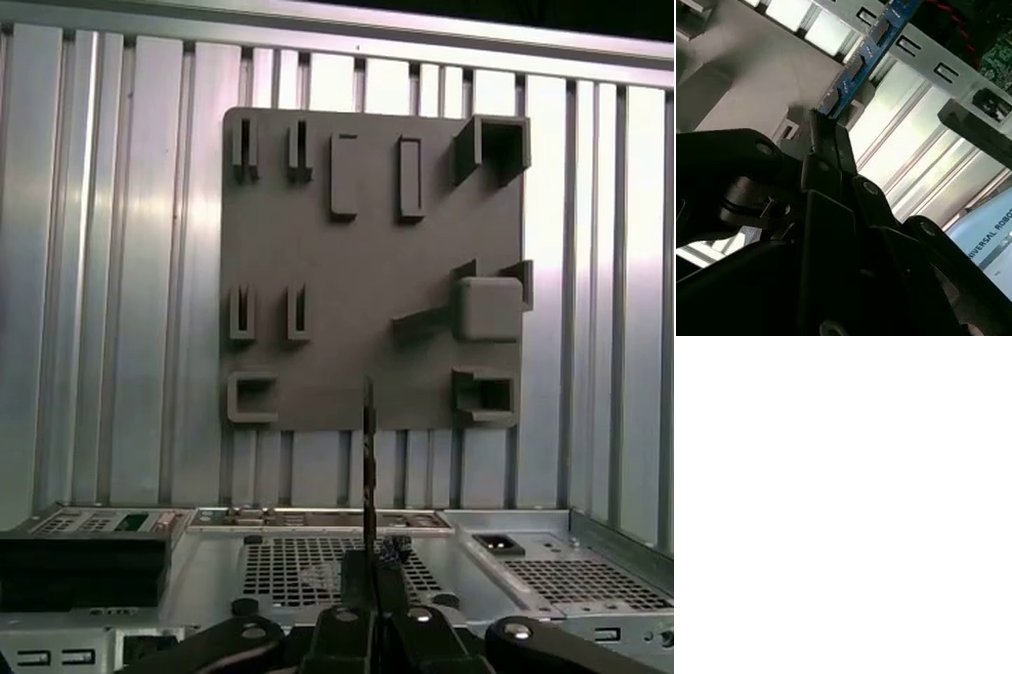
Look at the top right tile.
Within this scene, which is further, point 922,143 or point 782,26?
point 922,143

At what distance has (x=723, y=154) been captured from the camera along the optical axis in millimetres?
98

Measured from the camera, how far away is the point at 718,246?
0.464m

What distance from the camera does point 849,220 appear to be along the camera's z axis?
0.098 metres

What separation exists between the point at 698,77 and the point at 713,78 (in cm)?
1.9

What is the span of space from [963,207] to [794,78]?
0.716ft

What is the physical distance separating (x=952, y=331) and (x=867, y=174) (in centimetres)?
33.8

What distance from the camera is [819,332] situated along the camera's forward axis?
2.55 inches

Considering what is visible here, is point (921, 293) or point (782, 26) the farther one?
point (782, 26)

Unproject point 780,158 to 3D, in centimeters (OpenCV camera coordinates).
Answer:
(-1.8, -0.3, 11.2)

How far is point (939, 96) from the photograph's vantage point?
0.379 meters

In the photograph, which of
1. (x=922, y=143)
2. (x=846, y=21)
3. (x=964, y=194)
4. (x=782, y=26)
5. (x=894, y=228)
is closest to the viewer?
(x=894, y=228)

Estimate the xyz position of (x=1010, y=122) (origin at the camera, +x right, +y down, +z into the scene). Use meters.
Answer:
(0.080, -0.022, 0.207)

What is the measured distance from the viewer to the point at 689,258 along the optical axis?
47.4cm

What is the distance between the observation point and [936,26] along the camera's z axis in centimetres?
19.9

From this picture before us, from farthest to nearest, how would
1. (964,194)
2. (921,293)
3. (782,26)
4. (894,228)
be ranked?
(964,194) → (782,26) → (894,228) → (921,293)

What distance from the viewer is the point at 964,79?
19.6cm

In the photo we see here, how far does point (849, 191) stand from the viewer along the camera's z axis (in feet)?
0.404

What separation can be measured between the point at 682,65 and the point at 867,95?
16.9 cm

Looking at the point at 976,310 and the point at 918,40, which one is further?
the point at 918,40

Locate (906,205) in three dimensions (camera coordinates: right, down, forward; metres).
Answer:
(0.063, 0.039, 0.435)

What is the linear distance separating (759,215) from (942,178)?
334mm

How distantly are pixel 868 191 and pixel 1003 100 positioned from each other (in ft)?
0.356
